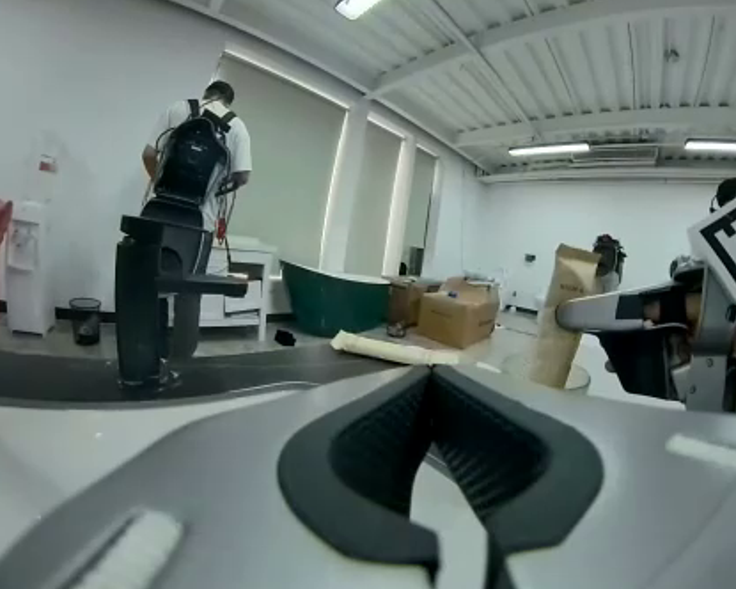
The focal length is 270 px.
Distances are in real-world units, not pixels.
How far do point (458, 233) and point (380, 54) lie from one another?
3.197 m

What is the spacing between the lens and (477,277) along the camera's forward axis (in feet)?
10.266

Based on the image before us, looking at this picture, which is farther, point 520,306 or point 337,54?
point 520,306

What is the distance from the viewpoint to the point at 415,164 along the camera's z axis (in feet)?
12.230

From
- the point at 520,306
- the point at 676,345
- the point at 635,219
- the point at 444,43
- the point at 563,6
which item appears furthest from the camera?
the point at 520,306

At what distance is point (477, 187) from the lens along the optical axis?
4.361 metres

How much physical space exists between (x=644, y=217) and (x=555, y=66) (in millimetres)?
2765

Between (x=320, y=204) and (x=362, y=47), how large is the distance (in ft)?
5.743

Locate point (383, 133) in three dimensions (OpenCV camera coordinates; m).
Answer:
(0.134, -2.128, 3.182)

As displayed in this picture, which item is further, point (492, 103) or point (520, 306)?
point (520, 306)

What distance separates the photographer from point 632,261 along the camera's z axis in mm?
2724

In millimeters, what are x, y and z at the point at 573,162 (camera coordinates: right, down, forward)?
(3095, -1954, 2946)

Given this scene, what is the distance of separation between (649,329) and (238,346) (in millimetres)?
2365

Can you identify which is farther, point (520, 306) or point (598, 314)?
point (520, 306)

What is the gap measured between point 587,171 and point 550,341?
174.32 inches

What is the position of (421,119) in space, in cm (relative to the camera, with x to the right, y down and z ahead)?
(63.0, -234.5, 306.3)

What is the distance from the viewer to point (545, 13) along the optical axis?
980 millimetres

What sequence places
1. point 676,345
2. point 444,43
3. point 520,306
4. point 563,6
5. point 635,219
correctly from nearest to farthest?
1. point 676,345
2. point 563,6
3. point 444,43
4. point 635,219
5. point 520,306

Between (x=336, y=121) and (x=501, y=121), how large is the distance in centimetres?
226.1

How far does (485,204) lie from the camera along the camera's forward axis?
445.9cm

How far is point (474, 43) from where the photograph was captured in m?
1.495

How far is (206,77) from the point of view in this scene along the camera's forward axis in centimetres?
179.1

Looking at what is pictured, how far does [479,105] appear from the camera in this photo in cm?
261.2
